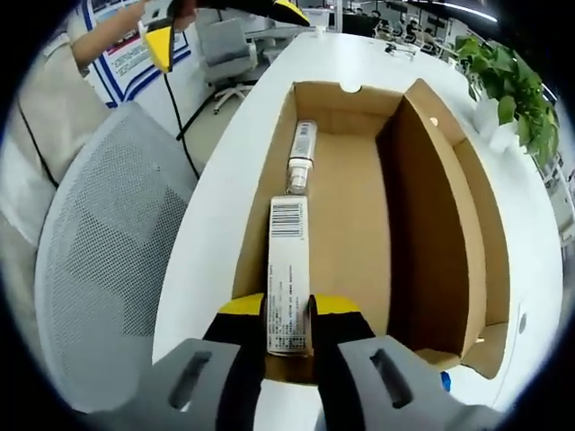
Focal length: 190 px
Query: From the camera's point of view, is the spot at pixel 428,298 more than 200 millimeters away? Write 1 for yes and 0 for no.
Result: 0
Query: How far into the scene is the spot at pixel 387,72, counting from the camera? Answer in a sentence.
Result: The depth at the spot at pixel 387,72 is 421 millimeters.
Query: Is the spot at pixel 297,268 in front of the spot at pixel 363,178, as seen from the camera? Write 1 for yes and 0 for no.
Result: 1
